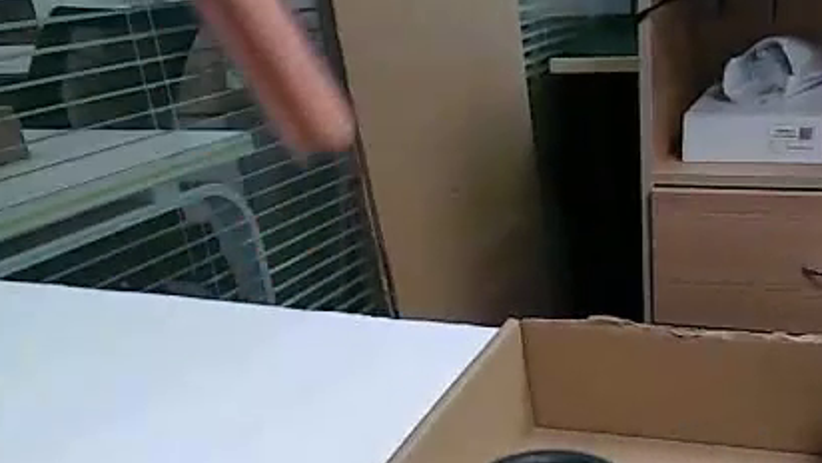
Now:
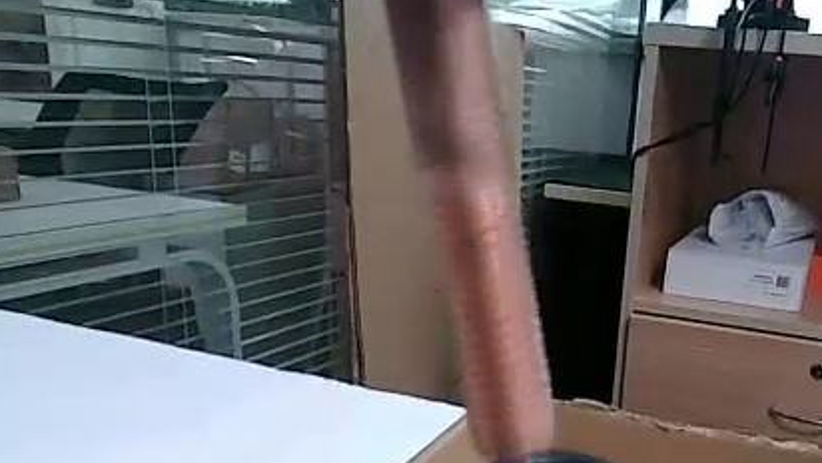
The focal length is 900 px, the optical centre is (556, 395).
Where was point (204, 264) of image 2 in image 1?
[220, 198]
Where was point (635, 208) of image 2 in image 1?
[644, 75]
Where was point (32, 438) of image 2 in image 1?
[81, 413]
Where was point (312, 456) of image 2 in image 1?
[345, 398]
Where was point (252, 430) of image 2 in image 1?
[285, 378]
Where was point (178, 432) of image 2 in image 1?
[216, 389]
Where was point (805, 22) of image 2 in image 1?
out of view
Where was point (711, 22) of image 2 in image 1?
out of view
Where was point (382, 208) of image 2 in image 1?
[385, 115]
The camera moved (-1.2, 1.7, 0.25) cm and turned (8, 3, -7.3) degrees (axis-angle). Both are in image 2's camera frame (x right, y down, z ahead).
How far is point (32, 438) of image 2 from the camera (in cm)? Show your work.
Same point in image 1: (81, 413)
Lens distortion: small
With the camera's turn undone = (81, 413) rotated by (-8, -3, 7.3) degrees = (8, 476)
Shift in y = 476 − 438 = 38 px
Pixels from centre = 476 − 395 = 81 px
Depth = (focal length × move down − pixels from centre × move ahead) ÷ shift = (900 × 1.7 − 81 × 0.25) ÷ 38 = (1530 − 20.25) ÷ 38 = 1509.75 ÷ 38 = 39.7 cm
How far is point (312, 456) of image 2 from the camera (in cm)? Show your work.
Same point in image 1: (345, 398)
Lens distortion: small
With the camera's turn undone = (345, 398) rotated by (-8, -3, 7.3) degrees = (286, 494)
Shift in y = 494 − 456 = 38 px
Pixels from centre = 494 − 395 = 99 px
Depth = (focal length × move down − pixels from centre × move ahead) ÷ shift = (900 × 1.7 − 99 × 0.25) ÷ 38 = (1530 − 24.75) ÷ 38 = 1505.25 ÷ 38 = 39.6 cm
